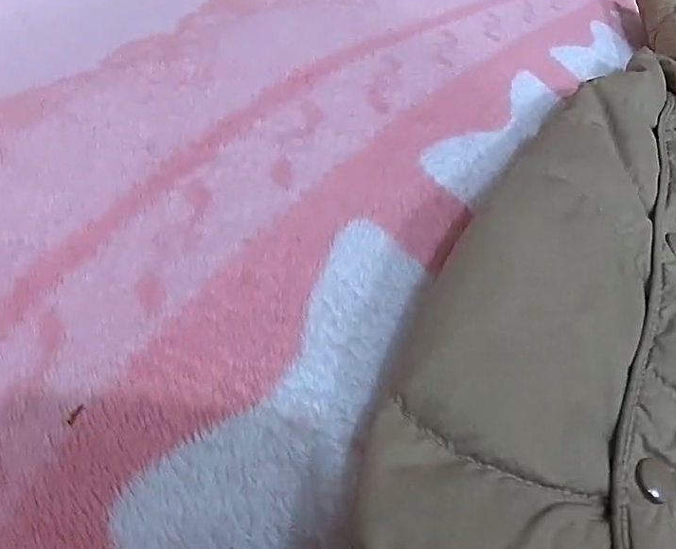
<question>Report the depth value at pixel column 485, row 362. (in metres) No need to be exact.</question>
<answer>Its depth is about 0.13 m.</answer>
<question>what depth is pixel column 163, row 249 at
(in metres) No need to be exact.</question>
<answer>The depth is 0.15 m.</answer>
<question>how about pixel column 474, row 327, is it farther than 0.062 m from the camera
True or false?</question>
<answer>true</answer>
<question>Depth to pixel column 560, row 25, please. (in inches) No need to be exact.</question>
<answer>Pixel column 560, row 25 sits about 13 in away.</answer>
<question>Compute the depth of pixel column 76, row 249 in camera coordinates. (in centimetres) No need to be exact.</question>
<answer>14 cm or so.</answer>
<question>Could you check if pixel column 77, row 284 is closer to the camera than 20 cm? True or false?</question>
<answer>true</answer>
